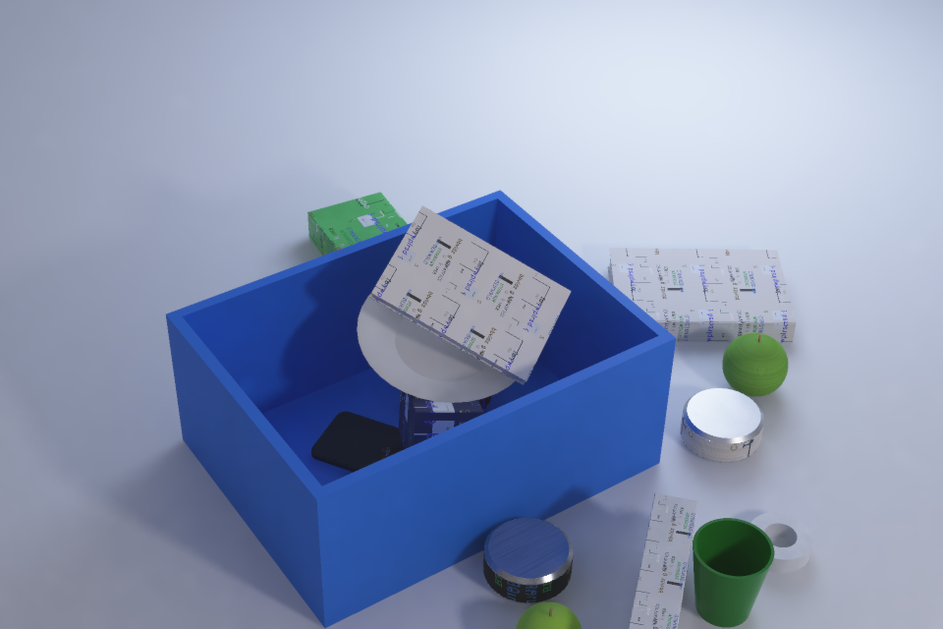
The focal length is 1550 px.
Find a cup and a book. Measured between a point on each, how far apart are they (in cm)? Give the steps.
Cup: pixel (731, 557), depth ≈ 146.3 cm
Book: pixel (471, 295), depth ≈ 154.2 cm
Difference in the image plane ≈ 35.0 cm
Depth difference = 154.2 − 146.3 = 7.9 cm
Distance = √(difference in the image plane² + depth difference²) = √(35.0² + 7.9²) = 35.9 cm
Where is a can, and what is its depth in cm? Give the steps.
Location: (722, 425)
Edges: (682, 418), (762, 431)
Span in the image = √((762 − 682)² + (431 − 418)²) = 81 px
Actual span ≈ 8.3 cm
Depth = focal length × actual span / span in the image = 1550 × 8.3 / 81 = 158.8 cm
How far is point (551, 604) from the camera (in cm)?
139.4
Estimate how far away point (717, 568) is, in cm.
147.1
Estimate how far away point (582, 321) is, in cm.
162.2
